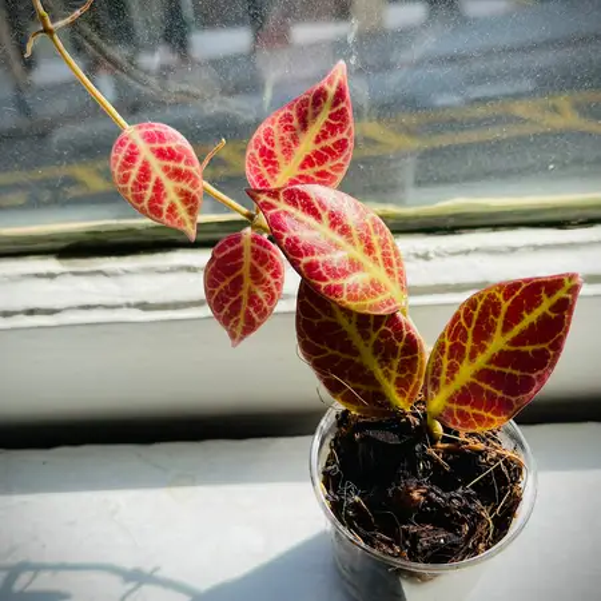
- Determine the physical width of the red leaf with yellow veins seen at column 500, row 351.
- 34 millimeters
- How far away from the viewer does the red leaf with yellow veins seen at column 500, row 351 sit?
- 323 millimeters
